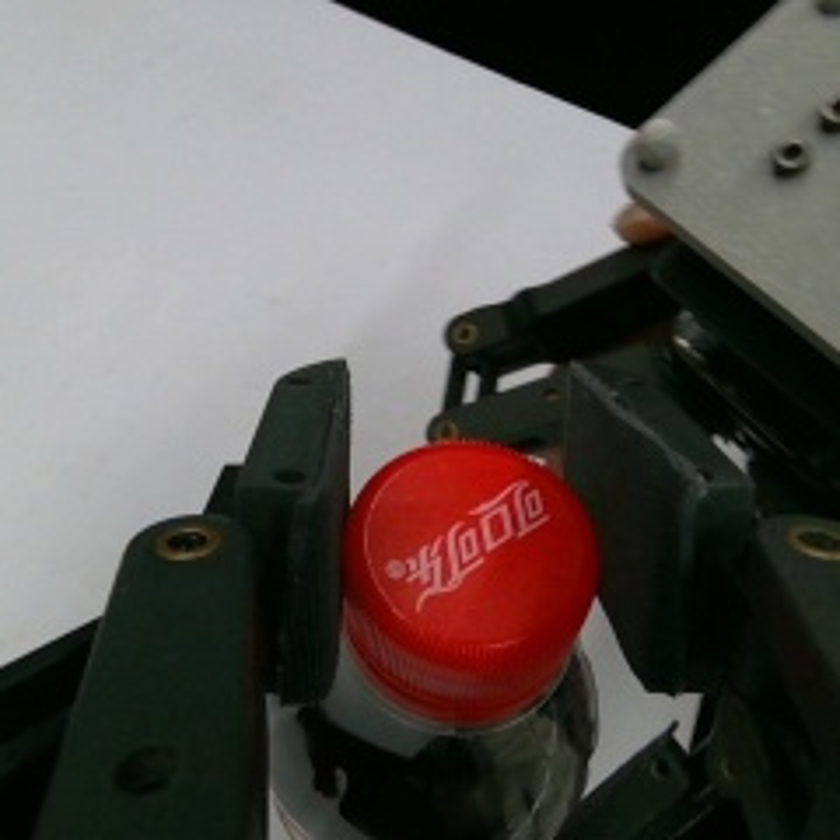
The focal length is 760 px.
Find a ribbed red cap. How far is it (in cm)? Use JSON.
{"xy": [470, 568], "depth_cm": 8.6}
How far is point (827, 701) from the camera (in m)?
0.058
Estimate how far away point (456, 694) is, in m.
0.086
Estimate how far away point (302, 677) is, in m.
0.082
